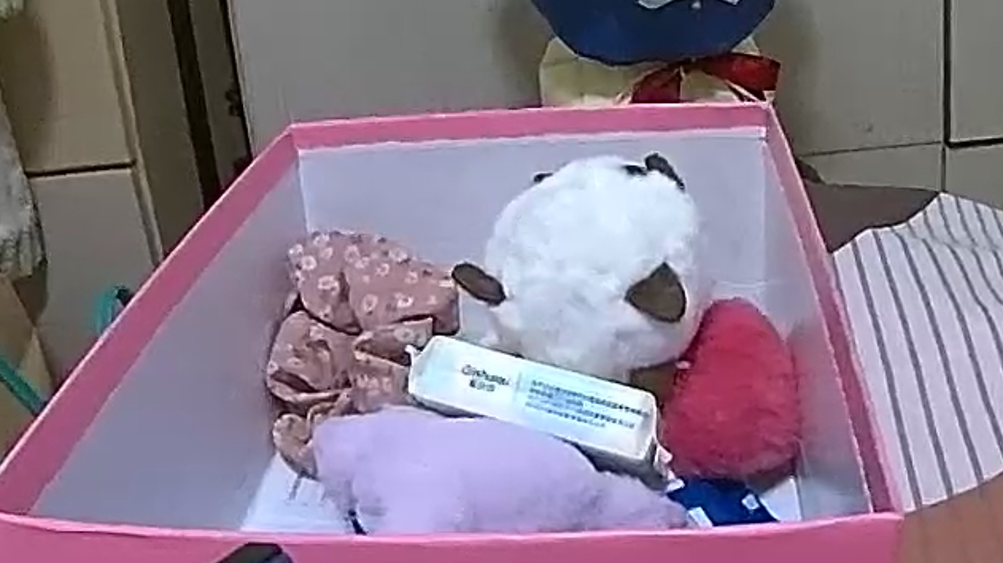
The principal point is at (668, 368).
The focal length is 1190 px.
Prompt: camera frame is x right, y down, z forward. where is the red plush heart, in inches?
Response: [0.9, 1.4, 15.3]

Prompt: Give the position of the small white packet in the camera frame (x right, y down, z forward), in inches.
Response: [-1.6, 1.4, 14.4]

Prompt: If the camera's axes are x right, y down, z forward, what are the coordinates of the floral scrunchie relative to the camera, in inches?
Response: [-5.0, 0.8, 17.4]

